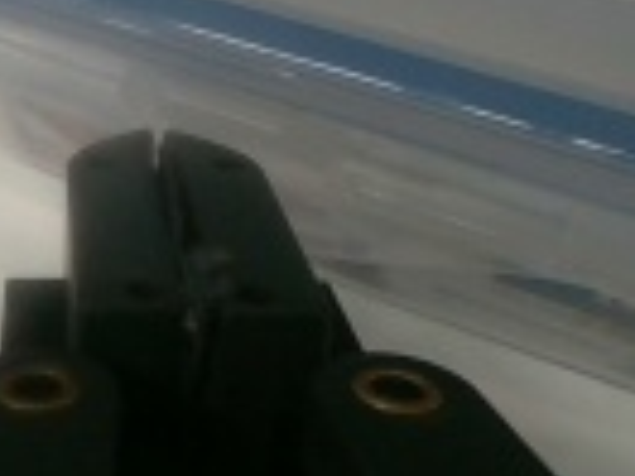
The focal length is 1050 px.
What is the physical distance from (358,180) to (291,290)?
0.067 feet

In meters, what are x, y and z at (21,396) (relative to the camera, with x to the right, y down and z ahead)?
(-0.021, 0.011, 0.072)

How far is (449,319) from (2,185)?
6.6 centimetres

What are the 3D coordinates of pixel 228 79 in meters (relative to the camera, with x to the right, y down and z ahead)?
(-0.009, -0.016, 0.104)

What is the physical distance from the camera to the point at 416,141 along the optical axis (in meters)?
0.110

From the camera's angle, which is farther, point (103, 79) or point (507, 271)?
point (507, 271)

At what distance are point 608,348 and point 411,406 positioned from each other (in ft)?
0.198

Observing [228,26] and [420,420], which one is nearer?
[420,420]

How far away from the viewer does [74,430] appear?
0.224ft

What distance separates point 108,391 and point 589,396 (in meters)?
0.077

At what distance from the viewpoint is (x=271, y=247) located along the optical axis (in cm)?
8.6

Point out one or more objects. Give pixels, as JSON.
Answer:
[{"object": "container", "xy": [502, 12]}]

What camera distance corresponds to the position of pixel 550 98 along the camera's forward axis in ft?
0.335

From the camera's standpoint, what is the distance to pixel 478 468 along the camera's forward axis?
7.2 centimetres

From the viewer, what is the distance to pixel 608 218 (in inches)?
4.26

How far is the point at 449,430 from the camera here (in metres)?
0.075

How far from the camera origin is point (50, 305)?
0.280 feet

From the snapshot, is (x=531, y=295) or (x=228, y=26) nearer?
(x=228, y=26)
